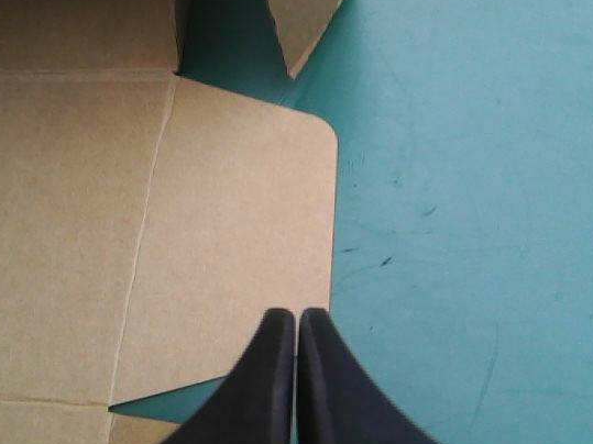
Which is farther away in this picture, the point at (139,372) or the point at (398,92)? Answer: the point at (398,92)
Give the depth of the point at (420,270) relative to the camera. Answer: approx. 25.7 cm
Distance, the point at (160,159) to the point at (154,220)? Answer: approx. 3.5 cm
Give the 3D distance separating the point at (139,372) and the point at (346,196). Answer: approx. 12.9 cm
